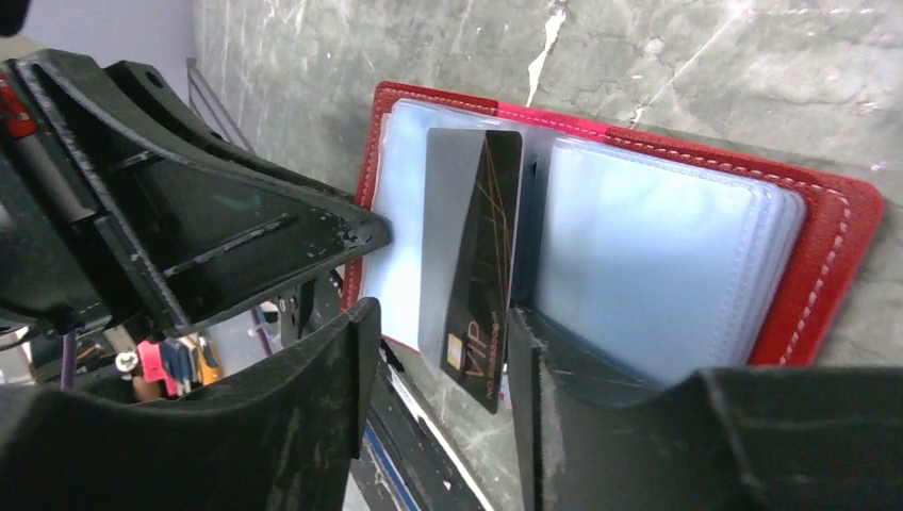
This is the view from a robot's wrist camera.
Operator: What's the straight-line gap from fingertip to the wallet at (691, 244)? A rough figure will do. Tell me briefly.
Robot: The wallet at (691, 244) is located 8 cm from the end effector's fingertips.
